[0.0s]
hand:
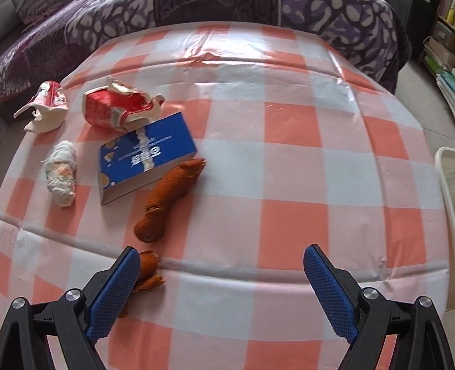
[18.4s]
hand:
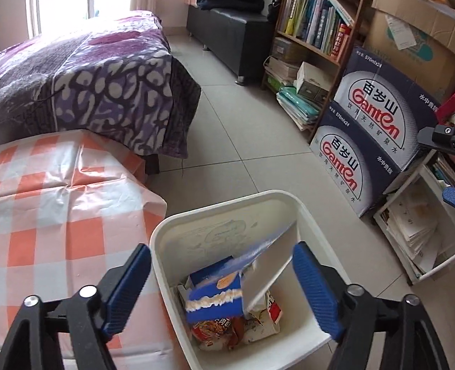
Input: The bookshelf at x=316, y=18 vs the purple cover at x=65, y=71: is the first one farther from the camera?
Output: yes
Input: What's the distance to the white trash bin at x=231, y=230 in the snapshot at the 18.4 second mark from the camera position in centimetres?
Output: 35 centimeters
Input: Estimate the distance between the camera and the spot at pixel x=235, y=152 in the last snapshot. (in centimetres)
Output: 77 centimeters
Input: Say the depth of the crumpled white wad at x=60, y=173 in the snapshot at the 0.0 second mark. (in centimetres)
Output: 18 centimeters
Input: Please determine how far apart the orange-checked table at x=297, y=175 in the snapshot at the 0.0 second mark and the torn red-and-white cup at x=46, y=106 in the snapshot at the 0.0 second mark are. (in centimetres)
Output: 33 centimeters
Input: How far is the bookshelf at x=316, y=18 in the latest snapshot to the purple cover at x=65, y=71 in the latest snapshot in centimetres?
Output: 94 centimeters
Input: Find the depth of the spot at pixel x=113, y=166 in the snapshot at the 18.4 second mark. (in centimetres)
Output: 33 centimeters
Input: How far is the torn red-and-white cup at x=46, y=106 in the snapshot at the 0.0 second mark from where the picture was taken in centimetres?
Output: 21 centimeters
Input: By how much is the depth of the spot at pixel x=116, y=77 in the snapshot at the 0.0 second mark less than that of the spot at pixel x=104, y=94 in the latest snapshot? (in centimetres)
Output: 12 centimeters
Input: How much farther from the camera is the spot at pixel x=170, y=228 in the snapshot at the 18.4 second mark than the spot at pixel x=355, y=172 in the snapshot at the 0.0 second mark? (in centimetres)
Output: 9 centimeters
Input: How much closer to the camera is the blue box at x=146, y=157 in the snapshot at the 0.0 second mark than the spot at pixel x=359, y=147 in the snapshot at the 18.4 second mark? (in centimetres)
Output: 43 centimeters
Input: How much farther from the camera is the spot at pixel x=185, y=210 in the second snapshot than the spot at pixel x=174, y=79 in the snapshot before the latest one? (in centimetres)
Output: 35 centimeters
